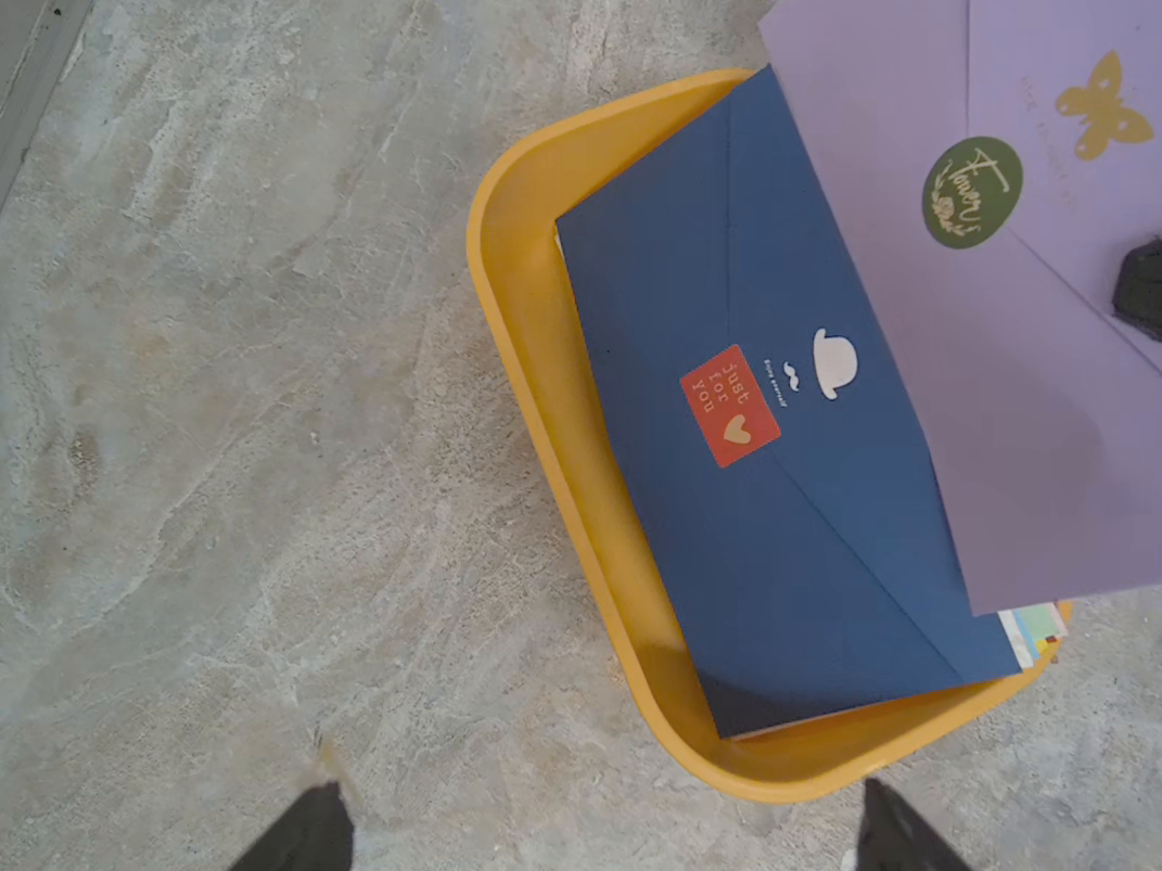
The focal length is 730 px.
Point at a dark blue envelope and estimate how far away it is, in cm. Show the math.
Position in the image: (803, 542)
Edge pixels: (644, 157), (872, 702)
Apparent size = sqrt((872 - 644)^2 + (702 - 157)^2) = 591 px
Actual size: about 21.2 cm
Depth = focal length * actual size / apparent size = 730 * 21.2 / 591 = 26.2 cm
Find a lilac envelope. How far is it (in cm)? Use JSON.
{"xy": [984, 13], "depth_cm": 20.8}
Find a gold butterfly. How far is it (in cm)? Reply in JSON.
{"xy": [1107, 117], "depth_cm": 19.1}
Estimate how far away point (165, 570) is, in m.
0.295
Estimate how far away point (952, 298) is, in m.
0.224
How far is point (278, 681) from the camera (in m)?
0.285
